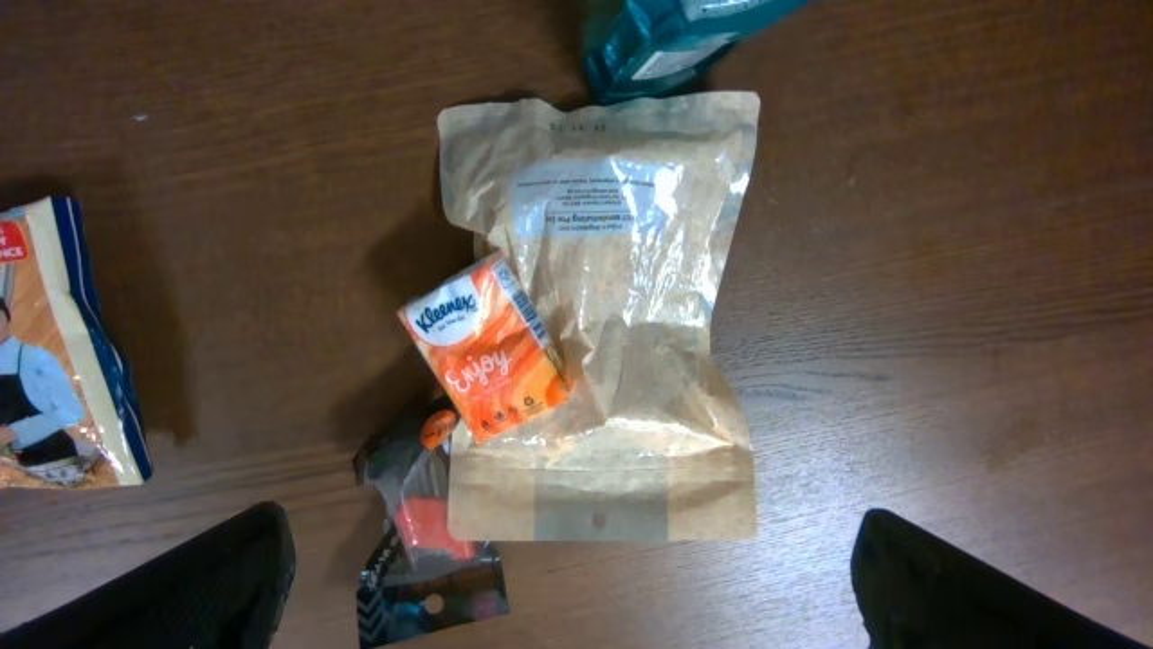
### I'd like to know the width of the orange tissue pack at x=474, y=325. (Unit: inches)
About 2.1 inches, judging by the image.

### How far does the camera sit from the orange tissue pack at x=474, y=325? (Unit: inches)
Around 10.3 inches.

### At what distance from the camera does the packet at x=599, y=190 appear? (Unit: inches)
Somewhere near 10.2 inches.

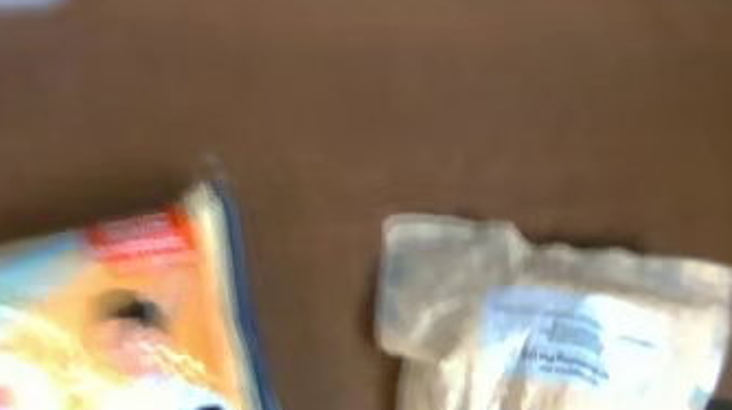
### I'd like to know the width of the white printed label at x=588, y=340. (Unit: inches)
About 1.3 inches, judging by the image.

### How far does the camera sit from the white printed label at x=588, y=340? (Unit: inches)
Around 10.5 inches.

